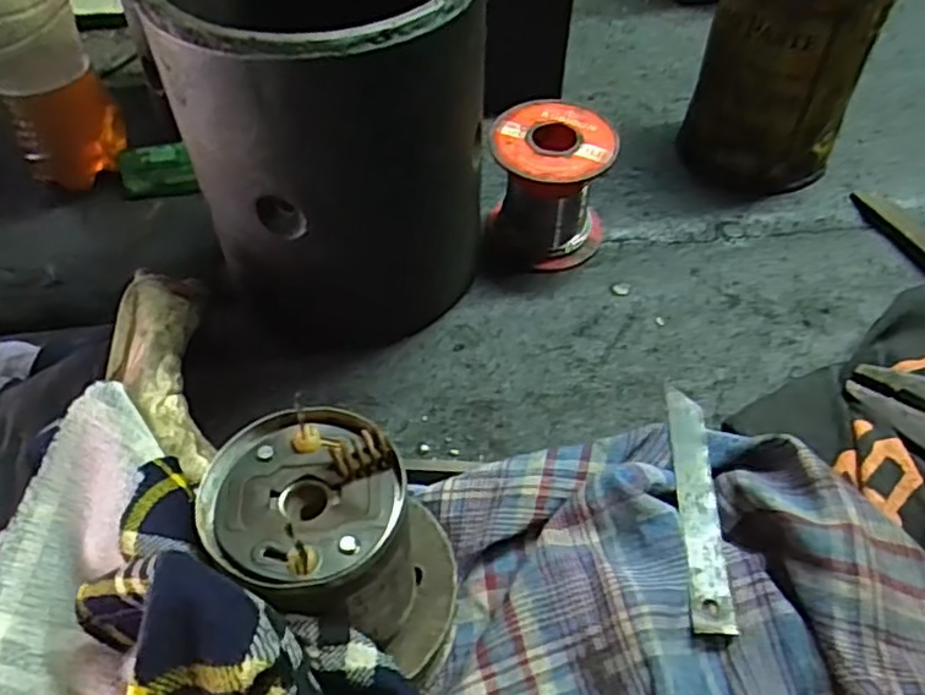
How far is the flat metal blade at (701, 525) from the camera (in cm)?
24.2
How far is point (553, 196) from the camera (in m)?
0.30
